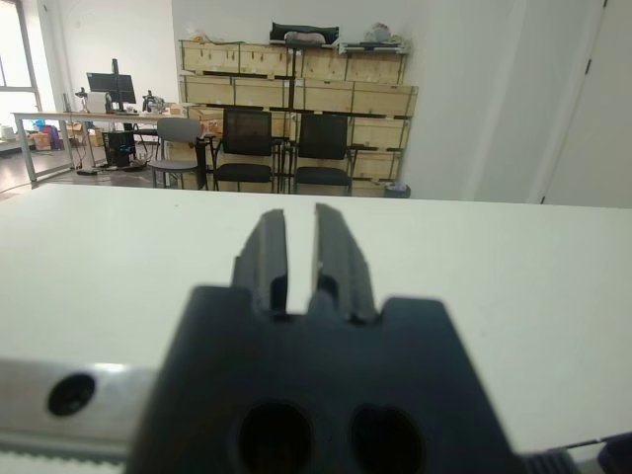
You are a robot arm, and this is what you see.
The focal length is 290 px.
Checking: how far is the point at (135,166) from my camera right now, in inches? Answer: 127.9
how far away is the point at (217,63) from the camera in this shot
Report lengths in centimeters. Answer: 261.4
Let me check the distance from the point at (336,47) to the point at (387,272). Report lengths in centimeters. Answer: 280.3
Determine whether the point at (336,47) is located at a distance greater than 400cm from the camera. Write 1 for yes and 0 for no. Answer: 0
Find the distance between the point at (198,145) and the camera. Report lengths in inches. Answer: 84.9
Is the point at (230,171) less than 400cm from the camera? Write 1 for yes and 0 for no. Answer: 1
